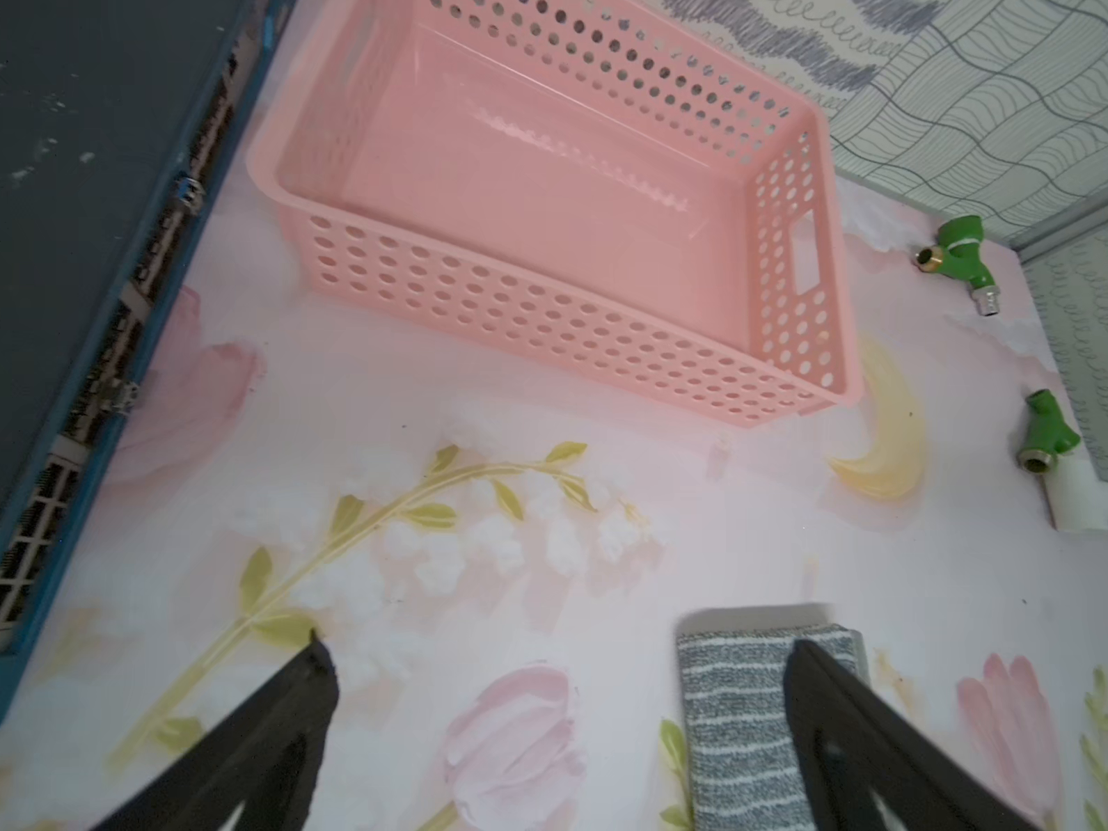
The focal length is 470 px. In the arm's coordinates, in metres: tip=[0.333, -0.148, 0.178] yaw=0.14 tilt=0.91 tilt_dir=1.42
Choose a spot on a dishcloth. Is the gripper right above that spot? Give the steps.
Dishcloth: at (747, 786)
Going straight down, the gripper lands at: (447, 632)
Gap right in the picture: about 0.170 m
Gap up in the picture: about -0.075 m
Picture right, in the arm's axes = (cos(yaw), sin(yaw)) = (cos(0.14), sin(0.14)) = (0.990, 0.140)
Picture up, in the arm's axes = (-sin(yaw), cos(yaw)) = (-0.140, 0.990)
Move = gap right * picture right + gap up * picture up = 0.170 * (0.990, 0.140) + (-0.075) * (-0.140, 0.990) = (0.179, -0.050) m
New position = tip + move = (0.333, -0.148) + (0.179, -0.050) = (0.512, -0.198) m
Length of the move = sqrt(0.179^2 + (-0.050)^2) = 0.186 m
Lined up (within 0.02 m)? 0.186 >= 0.02, so no
